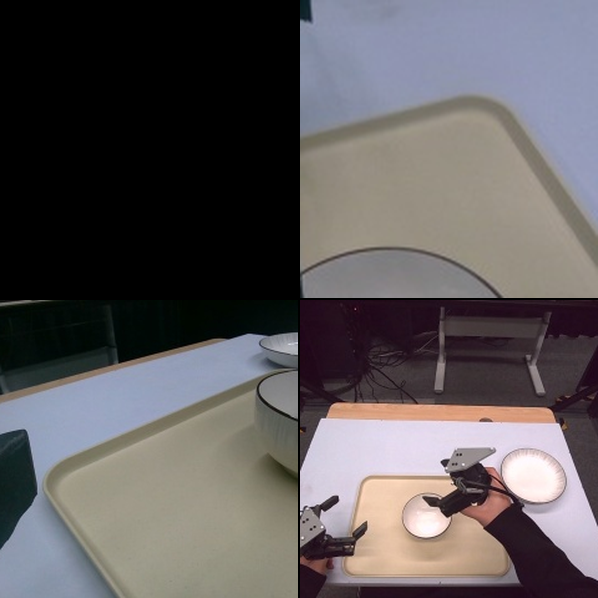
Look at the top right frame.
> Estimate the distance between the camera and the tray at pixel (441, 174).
31.4 centimeters.
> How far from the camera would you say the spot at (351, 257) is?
20.2 centimeters.
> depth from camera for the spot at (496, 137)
33.8 centimeters.
